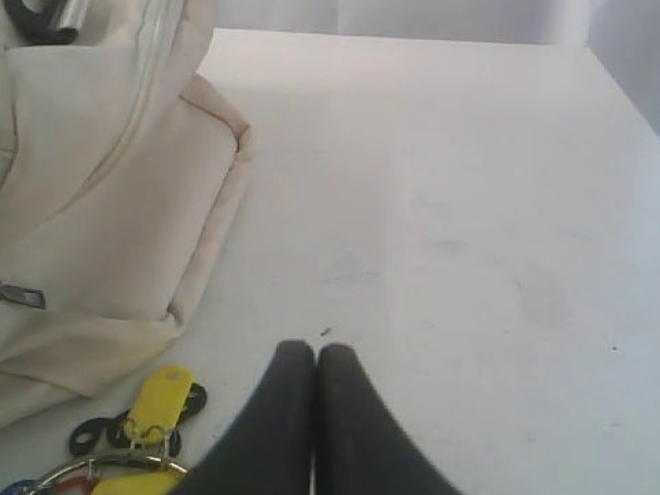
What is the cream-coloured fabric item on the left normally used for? It is normally used for carrying personal belongings.
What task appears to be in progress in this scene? Possibly handling keys and a bag
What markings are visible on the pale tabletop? The tabletop has a few small dark specks and faint grey smudges.
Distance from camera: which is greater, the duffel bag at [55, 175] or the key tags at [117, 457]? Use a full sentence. Of the duffel bag at [55, 175] and the key tags at [117, 457], the one sitting further away is the key tags.
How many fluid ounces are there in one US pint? There are 16 US fluid ounces in one US pint.
